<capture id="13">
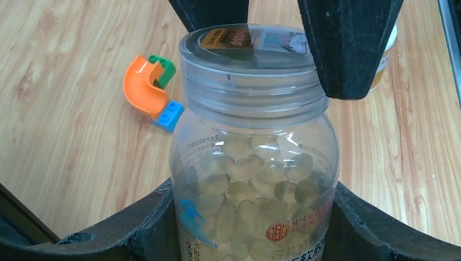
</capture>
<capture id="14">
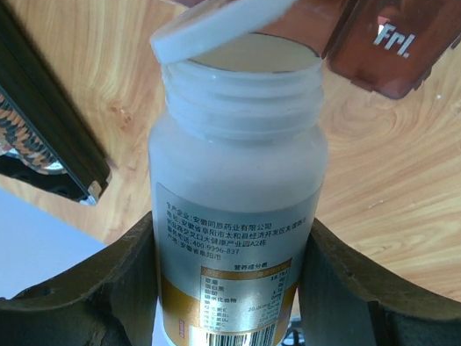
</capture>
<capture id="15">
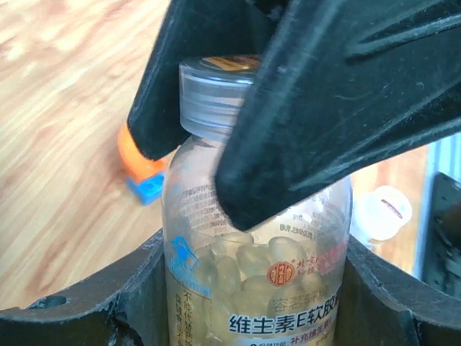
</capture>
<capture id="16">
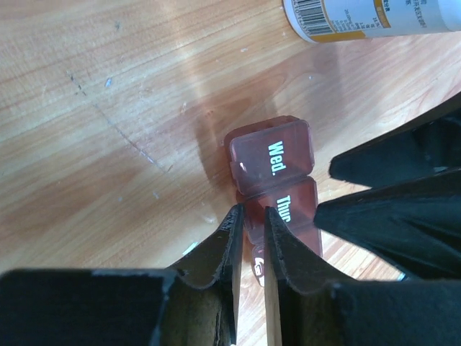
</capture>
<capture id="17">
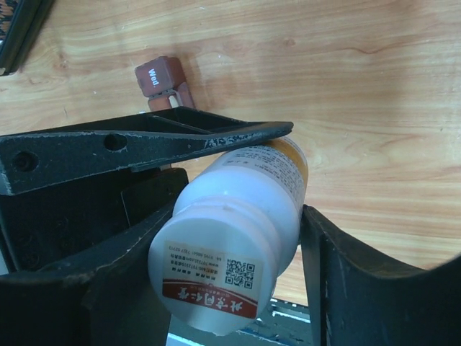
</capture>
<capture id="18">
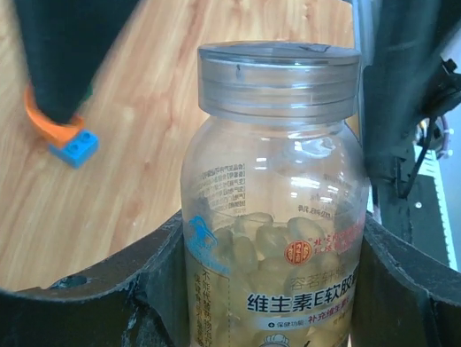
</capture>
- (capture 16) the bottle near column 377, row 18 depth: 124 mm
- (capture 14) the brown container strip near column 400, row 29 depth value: 102 mm
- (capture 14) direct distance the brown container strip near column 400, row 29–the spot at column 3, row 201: 686 mm
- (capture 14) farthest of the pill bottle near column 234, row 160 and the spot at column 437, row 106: the spot at column 437, row 106
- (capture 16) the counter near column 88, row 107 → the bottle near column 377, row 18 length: 118 mm
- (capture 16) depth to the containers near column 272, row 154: 139 mm
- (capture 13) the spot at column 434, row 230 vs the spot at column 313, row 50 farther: the spot at column 434, row 230
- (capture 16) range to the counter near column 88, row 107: 115 mm
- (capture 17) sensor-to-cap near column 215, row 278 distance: 90 mm
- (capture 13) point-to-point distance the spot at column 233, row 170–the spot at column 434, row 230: 306 mm
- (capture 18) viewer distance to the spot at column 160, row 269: 87 mm
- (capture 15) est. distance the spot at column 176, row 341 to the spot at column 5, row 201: 327 mm
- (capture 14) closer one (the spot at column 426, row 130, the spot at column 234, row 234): the spot at column 234, row 234
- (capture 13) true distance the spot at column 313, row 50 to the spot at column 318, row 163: 29 mm
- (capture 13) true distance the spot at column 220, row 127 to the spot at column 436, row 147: 339 mm
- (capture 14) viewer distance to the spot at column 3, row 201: 634 mm
